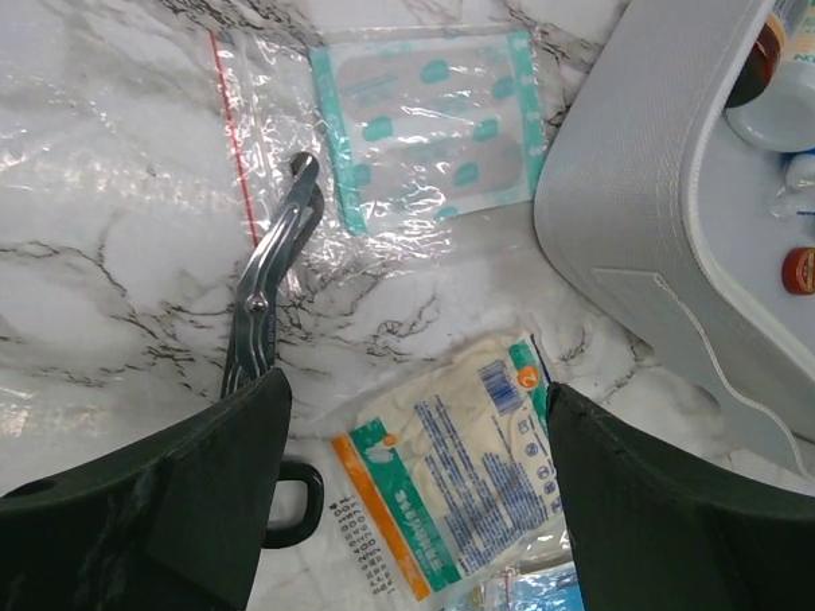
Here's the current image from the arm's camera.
Is the robot's tool lined up with the gauze pack near (435, 124), allowing 1cm of error?
No
Teleop check — nudging the hand 6.1cm forward, would it still be short of the white bottle near (802, 106)?
Yes
Along the gripper's axis, how far is the gauze pack near (435, 124) ahead of the jaws? Measure in cm. Number only.
10.7
The gripper needs to line up with the white bottle near (802, 106); what side-to-side move does that take? Measure in cm. Number only. Count left as positive.
-16.3
